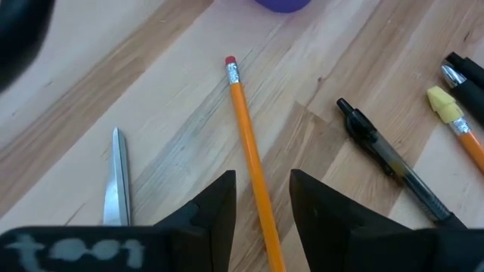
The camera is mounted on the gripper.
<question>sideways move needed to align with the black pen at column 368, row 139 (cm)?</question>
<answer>6.4 centimeters to the right to line up with the black pen at column 368, row 139.</answer>
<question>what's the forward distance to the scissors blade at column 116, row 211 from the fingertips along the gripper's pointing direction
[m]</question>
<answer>Around 0.011 meters forward.</answer>
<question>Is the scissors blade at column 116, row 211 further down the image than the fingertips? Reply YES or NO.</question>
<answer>YES.</answer>
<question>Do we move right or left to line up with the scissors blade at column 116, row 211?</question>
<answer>The scissors blade at column 116, row 211? left.</answer>
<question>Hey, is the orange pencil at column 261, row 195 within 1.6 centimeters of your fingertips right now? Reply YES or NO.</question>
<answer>NO</answer>
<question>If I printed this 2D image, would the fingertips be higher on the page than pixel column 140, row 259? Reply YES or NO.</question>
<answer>YES.</answer>
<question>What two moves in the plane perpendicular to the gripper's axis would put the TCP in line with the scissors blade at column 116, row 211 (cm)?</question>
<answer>Aligning the claw with the scissors blade at column 116, row 211 in the end effector's frame takes 7.7 centimeters to the left and 2.4 centimeters down.</answer>
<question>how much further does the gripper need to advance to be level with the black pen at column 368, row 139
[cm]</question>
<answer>4.0 centimeters forward.</answer>
